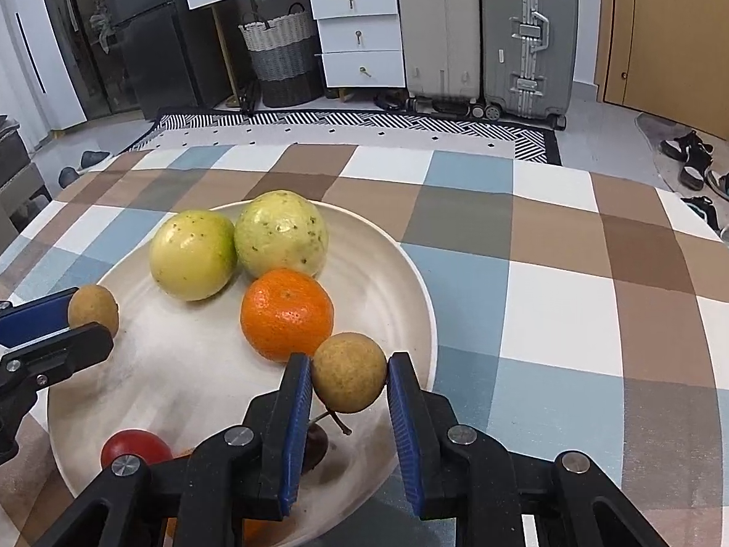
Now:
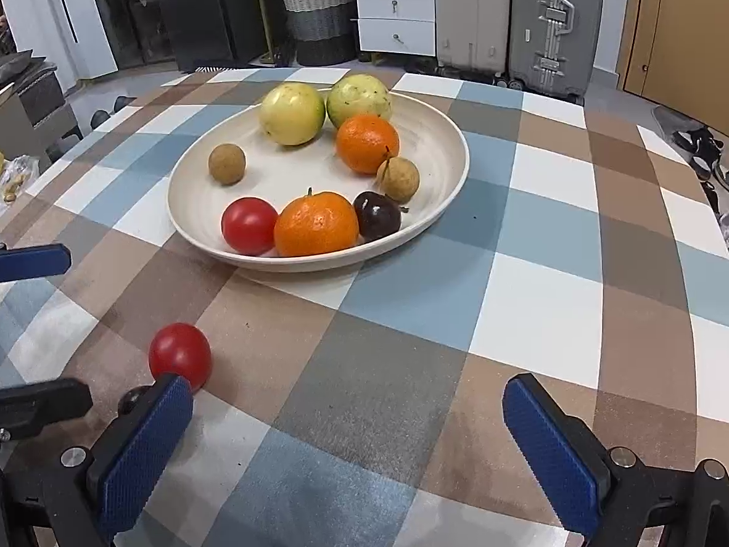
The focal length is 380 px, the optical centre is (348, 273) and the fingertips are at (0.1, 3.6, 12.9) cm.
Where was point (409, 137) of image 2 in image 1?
[356, 277]
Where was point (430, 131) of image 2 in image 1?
[384, 269]
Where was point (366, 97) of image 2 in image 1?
[282, 237]
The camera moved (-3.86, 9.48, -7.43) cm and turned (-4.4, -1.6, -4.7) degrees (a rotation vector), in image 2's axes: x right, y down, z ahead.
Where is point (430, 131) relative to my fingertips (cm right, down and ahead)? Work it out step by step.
Match in image 1: (384, 269)
Lens distortion: too large to triangulate
Depth ≈ 27.4 cm
Right of the camera ≈ 6.3 cm
Down from the camera ≈ -11.0 cm
Offset = (right, down, depth) - fingertips = (6.3, -11.0, 27.4) - (0.1, 3.6, 12.9) = (6.2, -14.6, 14.5) cm
Between the fingers? no
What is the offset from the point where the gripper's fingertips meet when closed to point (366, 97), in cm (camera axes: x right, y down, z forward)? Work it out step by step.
Match in image 1: (282, 237)
Lens distortion: too large to triangulate
Depth ≈ 25.7 cm
Right of the camera ≈ 1.4 cm
Down from the camera ≈ -12.9 cm
Offset = (right, down, depth) - fingertips = (1.4, -12.9, 25.7) - (0.1, 3.6, 12.9) = (1.3, -16.5, 12.8) cm
Between the fingers? no
